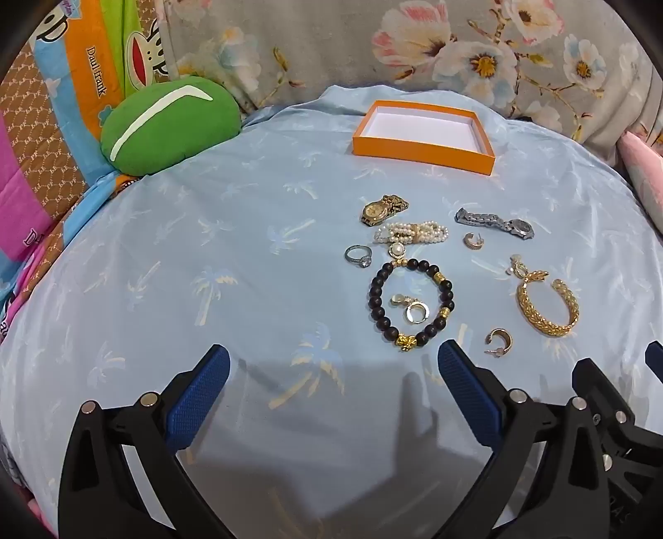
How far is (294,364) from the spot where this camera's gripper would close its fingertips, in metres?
0.028

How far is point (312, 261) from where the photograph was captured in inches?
7.56

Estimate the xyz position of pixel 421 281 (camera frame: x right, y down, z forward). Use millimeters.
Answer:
(63, 9, 171)

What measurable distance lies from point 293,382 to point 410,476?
0.261 feet

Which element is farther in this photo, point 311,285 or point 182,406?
point 311,285

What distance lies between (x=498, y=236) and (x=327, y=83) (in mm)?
530

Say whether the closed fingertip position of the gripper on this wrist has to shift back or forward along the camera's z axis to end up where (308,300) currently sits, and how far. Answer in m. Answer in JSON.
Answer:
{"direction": "forward", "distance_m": 0.037}

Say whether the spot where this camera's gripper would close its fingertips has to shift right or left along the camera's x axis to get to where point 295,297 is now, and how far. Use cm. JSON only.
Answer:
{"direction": "left", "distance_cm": 2.4}

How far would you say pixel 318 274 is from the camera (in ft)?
0.600

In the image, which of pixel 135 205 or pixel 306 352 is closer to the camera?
pixel 306 352

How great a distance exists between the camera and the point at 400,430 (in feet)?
0.343

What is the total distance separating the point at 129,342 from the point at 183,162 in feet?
1.371

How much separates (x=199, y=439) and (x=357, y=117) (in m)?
0.555

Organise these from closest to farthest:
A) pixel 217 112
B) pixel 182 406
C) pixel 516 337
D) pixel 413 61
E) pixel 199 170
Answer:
pixel 182 406, pixel 516 337, pixel 199 170, pixel 413 61, pixel 217 112

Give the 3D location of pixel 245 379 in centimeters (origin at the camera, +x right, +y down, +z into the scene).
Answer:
(-4.9, 6.3, 13.0)

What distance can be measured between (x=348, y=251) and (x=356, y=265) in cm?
1.6

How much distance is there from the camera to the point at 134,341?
5.80 inches

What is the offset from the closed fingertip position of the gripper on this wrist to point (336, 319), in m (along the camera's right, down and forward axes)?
(0.003, -0.004, 0.025)

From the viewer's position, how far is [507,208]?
0.764ft

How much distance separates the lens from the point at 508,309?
0.478 ft

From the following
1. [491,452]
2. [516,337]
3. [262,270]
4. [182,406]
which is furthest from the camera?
[262,270]

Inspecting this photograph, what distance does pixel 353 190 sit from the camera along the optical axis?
0.267 m

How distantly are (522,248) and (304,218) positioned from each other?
209mm

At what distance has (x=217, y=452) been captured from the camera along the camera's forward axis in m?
0.099

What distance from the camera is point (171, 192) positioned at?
32.4cm

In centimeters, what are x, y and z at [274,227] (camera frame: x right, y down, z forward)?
(-5.2, -3.8, 22.8)
